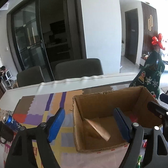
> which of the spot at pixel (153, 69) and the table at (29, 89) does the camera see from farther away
the table at (29, 89)
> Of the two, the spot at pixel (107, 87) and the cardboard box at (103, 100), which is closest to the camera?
the cardboard box at (103, 100)
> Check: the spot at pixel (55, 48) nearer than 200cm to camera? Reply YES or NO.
NO
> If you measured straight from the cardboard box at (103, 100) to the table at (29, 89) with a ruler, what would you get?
62.3cm
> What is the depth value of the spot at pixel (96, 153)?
19.0cm
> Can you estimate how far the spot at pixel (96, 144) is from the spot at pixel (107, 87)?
32.7cm
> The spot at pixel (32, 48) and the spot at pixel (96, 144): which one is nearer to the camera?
the spot at pixel (96, 144)
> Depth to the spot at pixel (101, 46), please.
115.4cm
